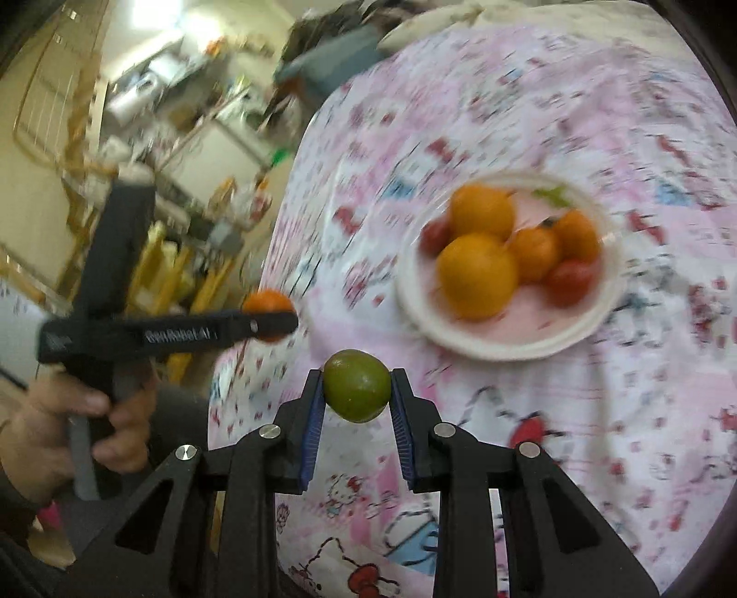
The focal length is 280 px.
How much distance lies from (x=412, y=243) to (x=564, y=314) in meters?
0.148

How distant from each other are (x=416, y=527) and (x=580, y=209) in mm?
279

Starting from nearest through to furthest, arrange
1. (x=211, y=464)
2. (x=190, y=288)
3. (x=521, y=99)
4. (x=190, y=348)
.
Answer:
(x=211, y=464) < (x=190, y=348) < (x=521, y=99) < (x=190, y=288)

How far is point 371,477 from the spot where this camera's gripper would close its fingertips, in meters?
0.104

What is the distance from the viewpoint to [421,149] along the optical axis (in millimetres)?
337

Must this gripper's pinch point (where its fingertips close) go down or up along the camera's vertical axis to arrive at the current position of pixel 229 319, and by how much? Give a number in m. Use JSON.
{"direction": "up", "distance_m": 0.030}

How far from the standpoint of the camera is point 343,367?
11.3cm

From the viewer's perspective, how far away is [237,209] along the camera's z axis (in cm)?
179.9

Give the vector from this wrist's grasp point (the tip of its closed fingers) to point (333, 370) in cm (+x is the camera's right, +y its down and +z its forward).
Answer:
(-1.1, -1.0, -1.5)

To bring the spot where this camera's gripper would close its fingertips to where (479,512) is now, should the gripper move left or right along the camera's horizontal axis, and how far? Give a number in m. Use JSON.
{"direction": "right", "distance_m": 0.025}

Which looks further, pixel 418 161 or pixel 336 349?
pixel 418 161

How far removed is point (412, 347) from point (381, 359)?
0.093ft

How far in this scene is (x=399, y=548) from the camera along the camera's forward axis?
13.4cm

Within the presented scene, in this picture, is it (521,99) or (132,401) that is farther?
(521,99)

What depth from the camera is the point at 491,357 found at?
0.530ft

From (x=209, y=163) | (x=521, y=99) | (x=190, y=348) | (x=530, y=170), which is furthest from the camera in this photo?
(x=209, y=163)

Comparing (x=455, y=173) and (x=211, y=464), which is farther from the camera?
(x=455, y=173)

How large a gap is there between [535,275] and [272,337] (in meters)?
0.203

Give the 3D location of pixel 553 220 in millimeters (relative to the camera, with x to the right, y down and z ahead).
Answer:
(169, -74, 194)

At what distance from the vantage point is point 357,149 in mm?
400

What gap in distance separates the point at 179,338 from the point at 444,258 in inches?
6.85

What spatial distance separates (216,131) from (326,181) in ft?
7.958

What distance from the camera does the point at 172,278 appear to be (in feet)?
4.426

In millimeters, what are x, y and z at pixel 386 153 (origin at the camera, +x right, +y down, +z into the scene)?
(43, -225, 374)

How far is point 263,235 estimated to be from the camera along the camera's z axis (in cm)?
168.6

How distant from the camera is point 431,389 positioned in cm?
20.1

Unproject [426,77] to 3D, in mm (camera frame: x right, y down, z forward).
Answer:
(135, -443, 407)
